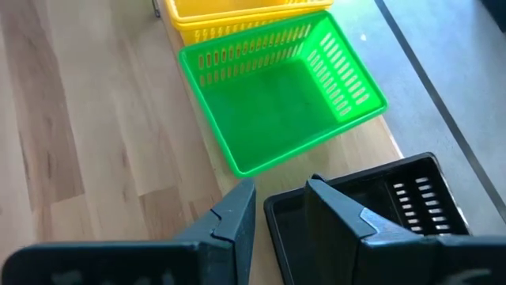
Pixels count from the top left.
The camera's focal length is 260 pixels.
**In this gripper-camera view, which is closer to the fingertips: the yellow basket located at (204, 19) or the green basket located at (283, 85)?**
yellow basket

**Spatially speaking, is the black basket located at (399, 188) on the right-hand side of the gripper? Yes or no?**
Yes

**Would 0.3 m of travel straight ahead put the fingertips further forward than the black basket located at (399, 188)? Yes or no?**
Yes

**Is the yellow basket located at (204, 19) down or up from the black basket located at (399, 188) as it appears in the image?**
up

